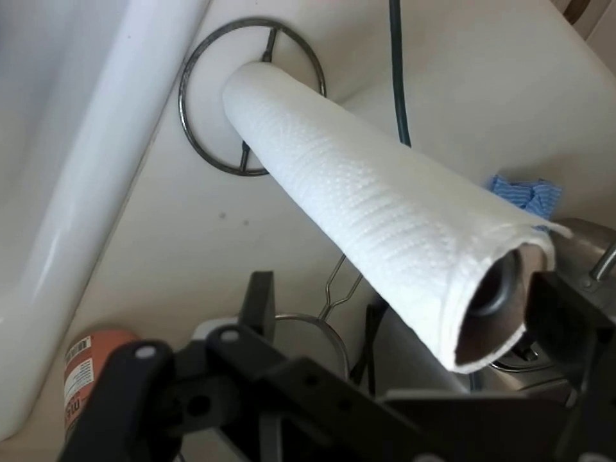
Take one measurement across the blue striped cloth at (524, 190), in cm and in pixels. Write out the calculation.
Physical size ≈ 7.6 cm
Edge pixels: (493, 177), (556, 204)
Apparent size = √((556 − 493)² + (204 − 177)²) = 69 px
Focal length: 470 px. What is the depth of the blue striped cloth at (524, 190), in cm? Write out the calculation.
Depth = focal length × physical size / apparent size = 470 × 7.6 / 69 = 51.8 cm
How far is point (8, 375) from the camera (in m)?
0.388
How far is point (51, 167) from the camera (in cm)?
35.8
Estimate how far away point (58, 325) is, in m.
0.390
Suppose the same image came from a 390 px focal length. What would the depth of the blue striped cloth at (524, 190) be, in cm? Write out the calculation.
Depth = focal length × physical size / apparent size = 390 × 7.6 / 69 = 43.0 cm
